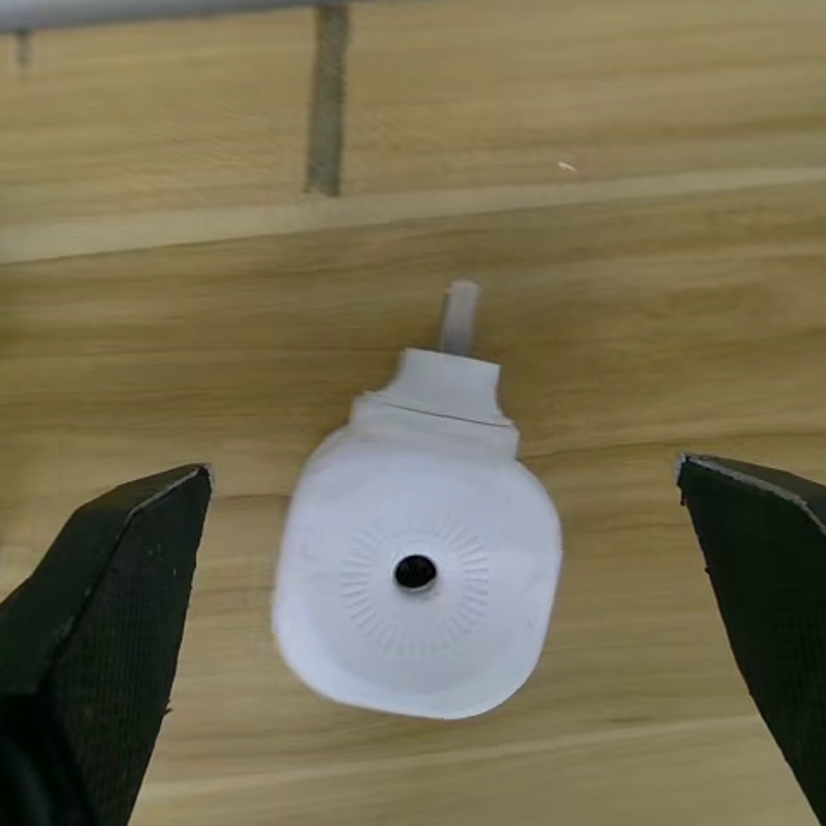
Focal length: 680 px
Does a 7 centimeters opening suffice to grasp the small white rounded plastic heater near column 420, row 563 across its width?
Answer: Yes
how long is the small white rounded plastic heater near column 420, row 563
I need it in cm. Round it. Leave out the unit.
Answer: 10
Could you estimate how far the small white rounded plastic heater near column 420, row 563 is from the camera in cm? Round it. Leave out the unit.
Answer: 12
